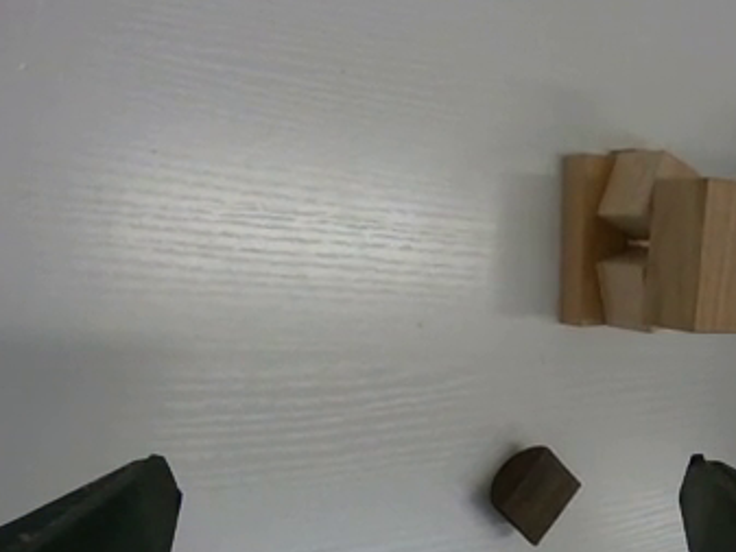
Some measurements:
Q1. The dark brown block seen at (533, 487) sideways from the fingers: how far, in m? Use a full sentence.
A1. Measured sideways from the fingers, the position of the dark brown block seen at (533, 487) is 0.039m to the right.

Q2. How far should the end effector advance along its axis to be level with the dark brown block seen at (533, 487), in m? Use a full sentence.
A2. Looking down the gripper's axis, the fingertips are behind the dark brown block seen at (533, 487) by 0.117m.

